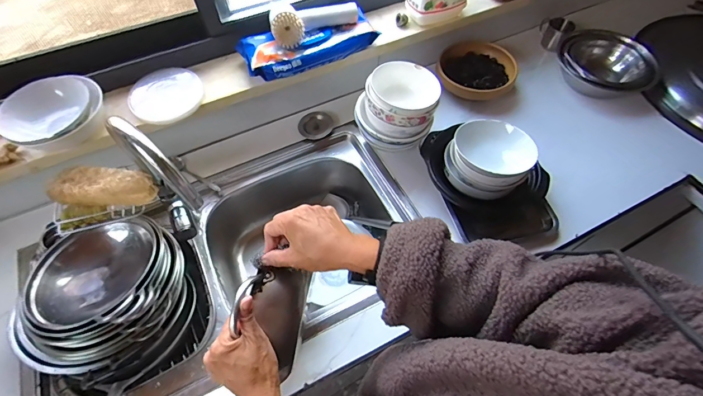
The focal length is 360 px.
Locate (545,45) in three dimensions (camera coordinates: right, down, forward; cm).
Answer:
(56.7, -44.6, 103.7)

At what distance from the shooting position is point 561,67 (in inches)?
36.70

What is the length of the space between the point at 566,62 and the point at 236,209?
92.6 centimetres

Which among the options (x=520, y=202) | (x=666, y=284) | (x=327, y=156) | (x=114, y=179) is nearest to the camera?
(x=666, y=284)

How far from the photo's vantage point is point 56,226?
637 millimetres

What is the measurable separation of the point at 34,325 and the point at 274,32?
0.670 meters

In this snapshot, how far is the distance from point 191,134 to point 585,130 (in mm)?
984

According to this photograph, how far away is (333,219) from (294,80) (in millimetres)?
464

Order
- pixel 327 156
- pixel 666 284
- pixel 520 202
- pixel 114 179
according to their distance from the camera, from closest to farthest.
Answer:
pixel 666 284
pixel 114 179
pixel 520 202
pixel 327 156

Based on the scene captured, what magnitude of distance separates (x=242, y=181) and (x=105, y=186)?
0.294 meters

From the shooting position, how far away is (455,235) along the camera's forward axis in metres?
0.724

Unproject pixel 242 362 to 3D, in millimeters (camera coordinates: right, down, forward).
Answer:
(-122, 184, 397)

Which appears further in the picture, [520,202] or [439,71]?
[439,71]

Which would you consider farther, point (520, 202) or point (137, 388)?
point (520, 202)

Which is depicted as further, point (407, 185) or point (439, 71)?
point (439, 71)

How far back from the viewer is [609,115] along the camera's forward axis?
0.896 meters

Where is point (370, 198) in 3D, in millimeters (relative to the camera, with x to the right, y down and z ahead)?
(47, 1, 883)

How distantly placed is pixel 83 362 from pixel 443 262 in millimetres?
593

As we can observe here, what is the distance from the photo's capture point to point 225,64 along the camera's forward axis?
81.7 centimetres

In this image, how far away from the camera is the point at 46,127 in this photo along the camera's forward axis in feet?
2.206

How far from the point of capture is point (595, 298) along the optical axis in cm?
30.1

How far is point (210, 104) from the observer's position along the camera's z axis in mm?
759

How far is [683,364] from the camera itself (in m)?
0.195
